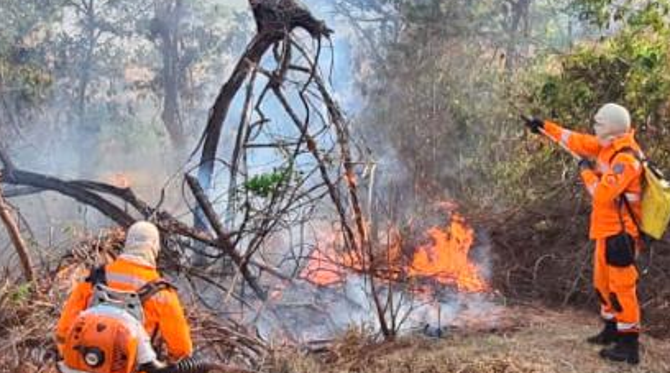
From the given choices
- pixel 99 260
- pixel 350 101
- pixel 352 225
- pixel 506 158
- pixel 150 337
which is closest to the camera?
pixel 150 337

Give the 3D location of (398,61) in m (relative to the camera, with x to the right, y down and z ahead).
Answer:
(1.10, -2.17, 14.05)

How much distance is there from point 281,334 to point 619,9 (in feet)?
30.3

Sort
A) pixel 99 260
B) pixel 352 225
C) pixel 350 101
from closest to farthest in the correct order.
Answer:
1. pixel 99 260
2. pixel 352 225
3. pixel 350 101

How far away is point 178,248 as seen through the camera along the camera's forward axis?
6815mm

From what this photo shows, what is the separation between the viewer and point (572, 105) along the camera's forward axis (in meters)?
9.15

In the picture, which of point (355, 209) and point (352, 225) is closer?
point (355, 209)

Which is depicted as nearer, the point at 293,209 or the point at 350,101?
the point at 293,209

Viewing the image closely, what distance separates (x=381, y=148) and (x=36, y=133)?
612 centimetres

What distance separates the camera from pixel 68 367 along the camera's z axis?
4.39 meters

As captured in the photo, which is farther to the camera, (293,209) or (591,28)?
(591,28)

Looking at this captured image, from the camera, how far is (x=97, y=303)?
4.43m

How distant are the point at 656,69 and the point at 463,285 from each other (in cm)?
310

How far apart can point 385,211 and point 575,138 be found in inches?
123

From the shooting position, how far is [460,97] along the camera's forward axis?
12.3 m

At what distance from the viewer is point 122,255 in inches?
178

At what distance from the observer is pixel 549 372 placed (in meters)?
5.35

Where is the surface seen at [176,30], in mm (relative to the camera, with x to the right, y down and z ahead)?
(-2994, -2948, 15378)

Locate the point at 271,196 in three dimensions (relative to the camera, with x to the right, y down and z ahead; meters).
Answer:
(-0.51, 0.08, 6.50)

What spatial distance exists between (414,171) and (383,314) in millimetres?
5309

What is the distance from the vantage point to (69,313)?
4.51 meters

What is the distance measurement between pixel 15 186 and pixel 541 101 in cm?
585

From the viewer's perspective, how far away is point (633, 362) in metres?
5.63
